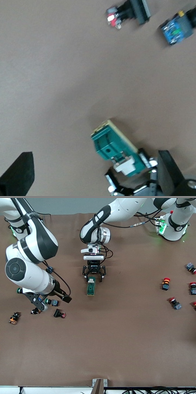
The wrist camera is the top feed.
how far left-right is the switch @ (113, 146) relative to the hand
Answer: 20 mm right
Tool tip moves 100 mm along its heading. Still short of the switch @ (113, 146) afterwards?
[a] Yes [b] No
Answer: [a] Yes
